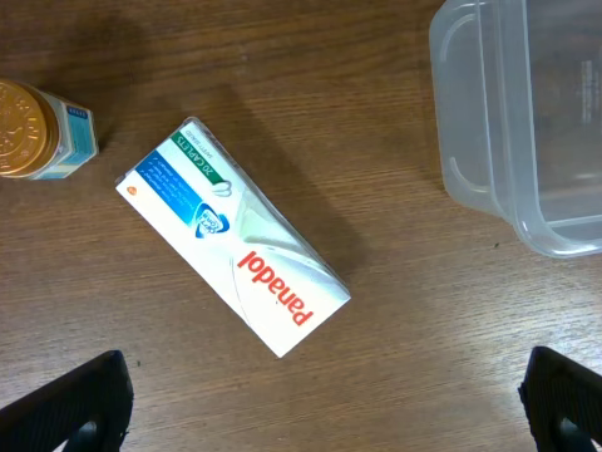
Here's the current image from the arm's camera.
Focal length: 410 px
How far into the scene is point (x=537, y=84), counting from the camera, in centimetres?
22.8 centimetres
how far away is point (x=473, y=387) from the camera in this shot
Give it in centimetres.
25.3 centimetres
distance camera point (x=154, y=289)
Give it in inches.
9.4 inches
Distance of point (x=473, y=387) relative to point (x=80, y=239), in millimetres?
252 millimetres
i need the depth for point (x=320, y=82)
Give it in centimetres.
22.5 centimetres
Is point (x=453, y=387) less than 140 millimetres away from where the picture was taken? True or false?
False
